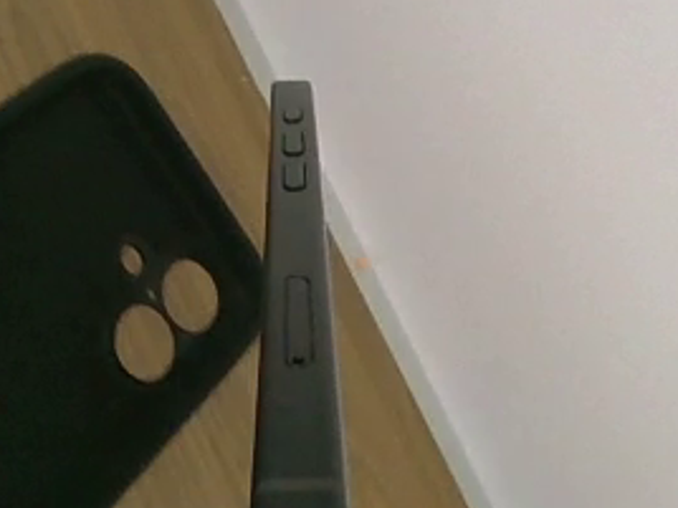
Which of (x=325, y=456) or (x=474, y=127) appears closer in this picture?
(x=325, y=456)

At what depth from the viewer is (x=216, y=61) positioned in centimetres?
52.3

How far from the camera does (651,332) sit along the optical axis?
467mm

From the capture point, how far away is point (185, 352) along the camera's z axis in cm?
22.1

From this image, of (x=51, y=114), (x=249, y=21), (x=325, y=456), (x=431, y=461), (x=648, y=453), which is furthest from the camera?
(x=249, y=21)

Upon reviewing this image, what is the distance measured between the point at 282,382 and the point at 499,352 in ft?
1.422

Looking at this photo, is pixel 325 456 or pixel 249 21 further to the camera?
pixel 249 21

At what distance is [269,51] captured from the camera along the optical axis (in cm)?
56.6

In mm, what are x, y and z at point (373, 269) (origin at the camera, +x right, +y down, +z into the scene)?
(18, 9, 555)

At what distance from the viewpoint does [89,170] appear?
0.201 meters

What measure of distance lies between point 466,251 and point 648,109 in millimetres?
122

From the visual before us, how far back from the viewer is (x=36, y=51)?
1.464 ft

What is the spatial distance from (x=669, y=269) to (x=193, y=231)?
0.297 m

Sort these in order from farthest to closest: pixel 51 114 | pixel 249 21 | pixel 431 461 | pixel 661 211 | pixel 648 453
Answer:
pixel 249 21 > pixel 431 461 > pixel 648 453 > pixel 661 211 > pixel 51 114

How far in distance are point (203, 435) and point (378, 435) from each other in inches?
4.21

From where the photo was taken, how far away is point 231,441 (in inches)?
17.17

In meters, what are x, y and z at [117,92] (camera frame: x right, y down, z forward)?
(-0.047, -0.034, 0.208)

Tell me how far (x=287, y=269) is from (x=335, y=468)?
32mm

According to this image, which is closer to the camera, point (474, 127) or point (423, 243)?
point (474, 127)

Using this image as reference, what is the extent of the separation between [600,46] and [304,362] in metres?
0.377

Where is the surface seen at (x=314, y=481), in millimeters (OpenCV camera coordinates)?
(-2, 21, 89)

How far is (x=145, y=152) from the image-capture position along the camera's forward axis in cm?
21.2

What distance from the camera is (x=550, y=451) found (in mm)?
520
